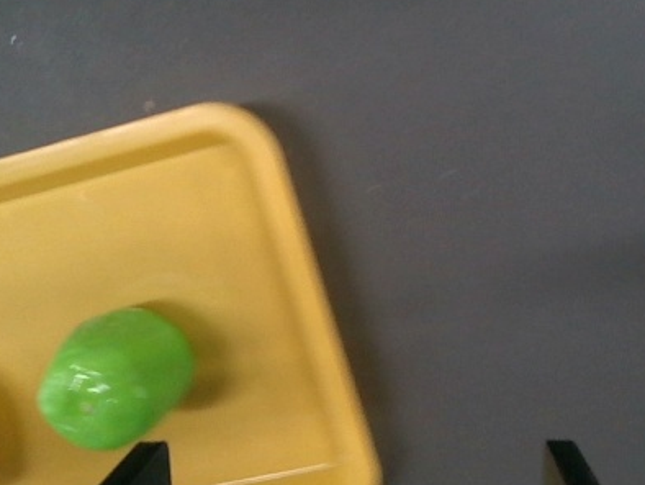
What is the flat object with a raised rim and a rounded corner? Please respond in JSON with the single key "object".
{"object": "tray"}

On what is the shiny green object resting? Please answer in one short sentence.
The shiny green object is resting on a yellow tray.

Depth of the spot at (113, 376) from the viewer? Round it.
0.33 metres

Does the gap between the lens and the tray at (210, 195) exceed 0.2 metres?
yes

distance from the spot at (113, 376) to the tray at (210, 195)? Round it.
0.11 metres

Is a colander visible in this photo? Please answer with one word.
No

